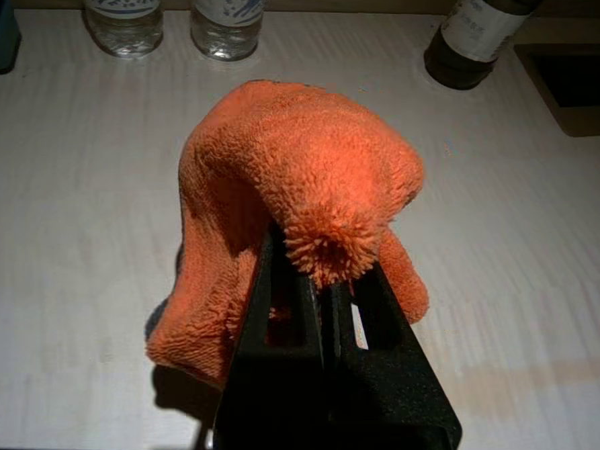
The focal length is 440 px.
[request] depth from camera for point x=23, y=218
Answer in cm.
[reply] That's 29.5 cm.
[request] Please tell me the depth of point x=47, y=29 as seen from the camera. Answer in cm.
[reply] 37.6 cm or so.
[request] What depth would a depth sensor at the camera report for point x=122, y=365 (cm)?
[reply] That's 26.7 cm.
